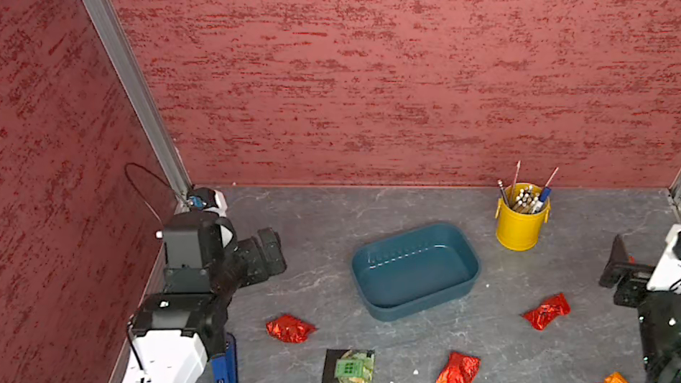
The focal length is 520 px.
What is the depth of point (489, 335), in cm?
99.2
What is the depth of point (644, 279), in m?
0.69
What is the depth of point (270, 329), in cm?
96.1
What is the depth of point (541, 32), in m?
0.96
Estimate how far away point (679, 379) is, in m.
0.61
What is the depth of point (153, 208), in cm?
115.2
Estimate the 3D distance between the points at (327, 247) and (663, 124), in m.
0.78
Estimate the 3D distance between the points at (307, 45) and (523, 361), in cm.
72.0
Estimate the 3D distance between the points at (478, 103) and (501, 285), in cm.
38.2
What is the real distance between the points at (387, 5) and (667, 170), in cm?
76.7
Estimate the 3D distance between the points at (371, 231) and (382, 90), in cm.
30.6
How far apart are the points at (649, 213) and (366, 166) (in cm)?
66.3
